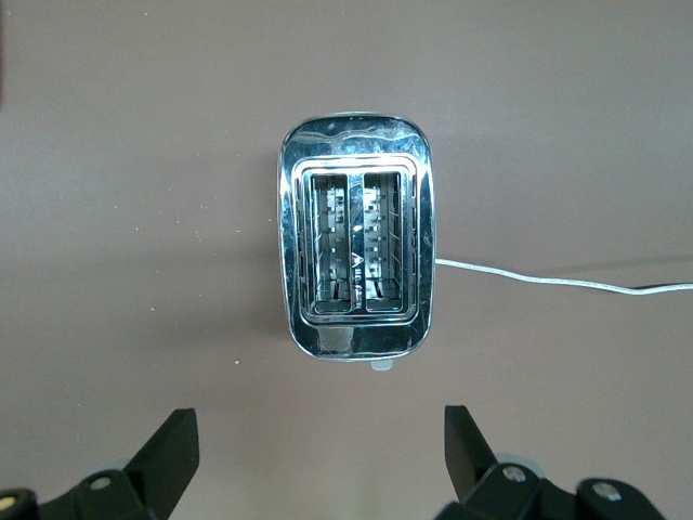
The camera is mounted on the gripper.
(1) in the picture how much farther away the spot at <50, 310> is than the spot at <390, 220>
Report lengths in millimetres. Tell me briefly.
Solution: By about 157 mm.
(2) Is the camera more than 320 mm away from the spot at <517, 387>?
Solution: yes
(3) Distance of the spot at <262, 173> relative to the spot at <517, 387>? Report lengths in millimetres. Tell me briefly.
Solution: roughly 486 mm
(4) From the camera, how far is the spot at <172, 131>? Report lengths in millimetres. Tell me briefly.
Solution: Around 568 mm.
